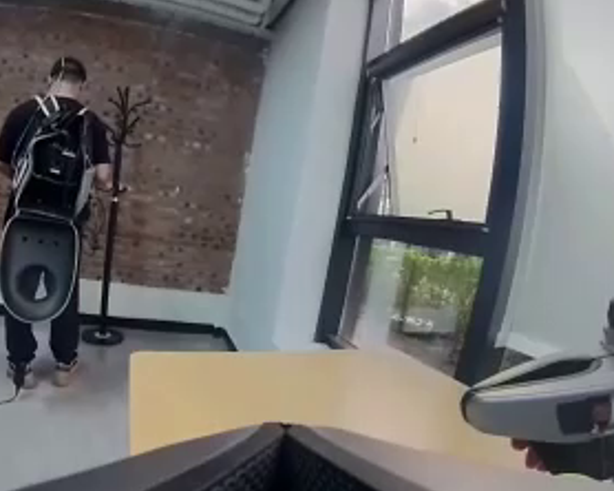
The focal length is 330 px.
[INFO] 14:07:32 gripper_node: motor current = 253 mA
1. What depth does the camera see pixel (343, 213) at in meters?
Roughly 1.76 meters from the viewpoint.
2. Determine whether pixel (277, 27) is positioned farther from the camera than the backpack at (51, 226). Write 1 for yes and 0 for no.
1
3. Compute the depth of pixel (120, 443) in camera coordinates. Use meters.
Roughly 1.16 meters.
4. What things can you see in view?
Person, backpack, coat stand, window, table, brick wall, handheld device
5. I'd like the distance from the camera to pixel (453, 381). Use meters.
The camera is 0.64 meters from pixel (453, 381).
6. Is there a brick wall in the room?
Yes
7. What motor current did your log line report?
253 mA
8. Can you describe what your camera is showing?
A person wearing a backpack stands facing a brick wall beside a dark coat stand, with a pale yellow tabletop in front, a black-framed window, and a grey and white device held at the right.
